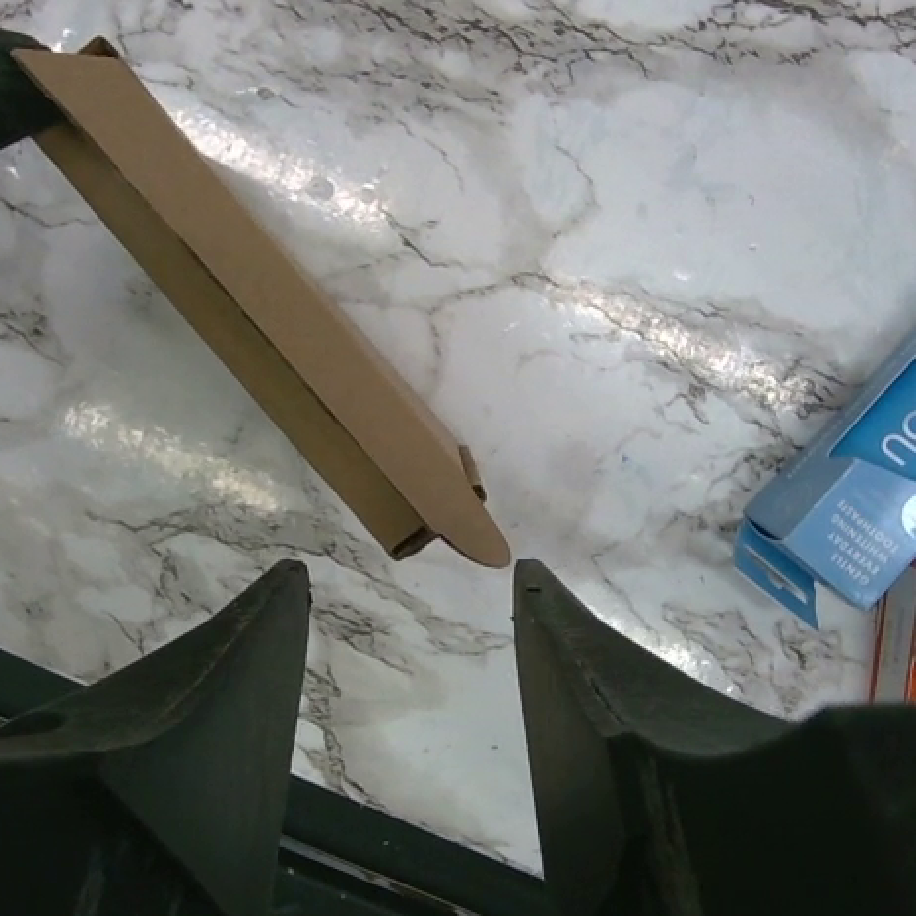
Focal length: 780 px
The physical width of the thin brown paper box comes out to 0.028 m.
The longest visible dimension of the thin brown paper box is 0.139 m.
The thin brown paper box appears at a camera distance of 0.162 m.
